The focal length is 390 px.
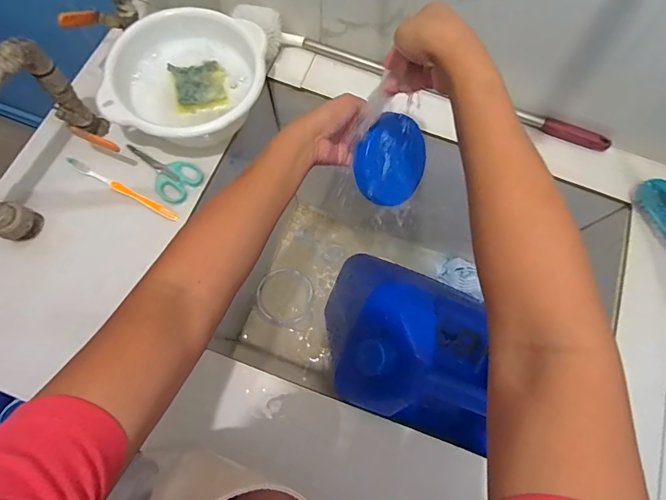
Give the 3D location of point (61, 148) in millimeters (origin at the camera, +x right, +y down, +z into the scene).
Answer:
(-387, -145, 556)

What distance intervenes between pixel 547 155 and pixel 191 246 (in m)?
0.530

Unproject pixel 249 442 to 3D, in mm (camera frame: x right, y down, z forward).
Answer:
(-94, 215, 437)

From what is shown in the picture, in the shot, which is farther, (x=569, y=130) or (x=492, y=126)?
(x=569, y=130)

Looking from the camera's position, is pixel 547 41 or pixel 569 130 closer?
pixel 547 41

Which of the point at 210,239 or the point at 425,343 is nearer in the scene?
the point at 210,239

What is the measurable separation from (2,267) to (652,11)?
823 mm

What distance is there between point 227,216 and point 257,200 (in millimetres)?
34

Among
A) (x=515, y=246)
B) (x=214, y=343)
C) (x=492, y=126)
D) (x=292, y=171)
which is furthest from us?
(x=214, y=343)

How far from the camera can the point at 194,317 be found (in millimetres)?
307

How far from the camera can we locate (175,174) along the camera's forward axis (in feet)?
1.798

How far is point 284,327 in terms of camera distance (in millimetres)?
880

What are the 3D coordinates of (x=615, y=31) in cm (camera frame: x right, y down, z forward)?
(32.8, -25.3, 45.3)

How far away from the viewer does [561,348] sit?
0.208m

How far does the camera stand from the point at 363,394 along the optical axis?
1.480 feet

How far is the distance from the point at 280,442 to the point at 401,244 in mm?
651

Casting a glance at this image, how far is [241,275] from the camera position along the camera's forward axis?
36.3 cm

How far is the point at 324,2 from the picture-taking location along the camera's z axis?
1.824ft

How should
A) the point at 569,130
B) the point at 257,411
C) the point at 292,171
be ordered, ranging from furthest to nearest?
the point at 569,130, the point at 257,411, the point at 292,171

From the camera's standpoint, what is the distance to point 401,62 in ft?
1.293

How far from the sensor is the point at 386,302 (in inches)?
17.67

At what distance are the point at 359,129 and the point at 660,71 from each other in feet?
1.226

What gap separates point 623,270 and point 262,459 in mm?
532
